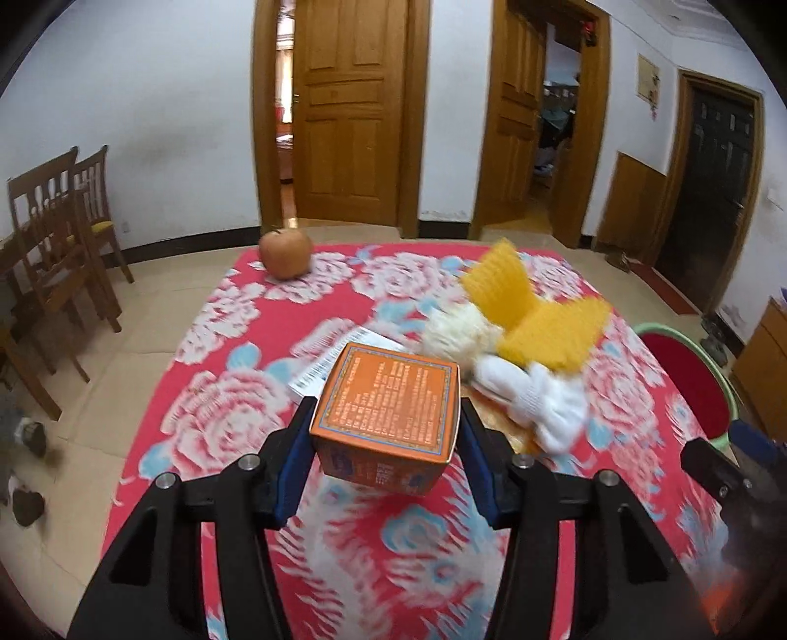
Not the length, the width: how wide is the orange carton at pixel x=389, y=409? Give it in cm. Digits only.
4.8
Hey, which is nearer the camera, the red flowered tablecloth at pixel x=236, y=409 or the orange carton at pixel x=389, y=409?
orange carton
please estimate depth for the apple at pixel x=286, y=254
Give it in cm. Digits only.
33.8
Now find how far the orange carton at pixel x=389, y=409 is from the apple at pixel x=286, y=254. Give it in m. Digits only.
0.291
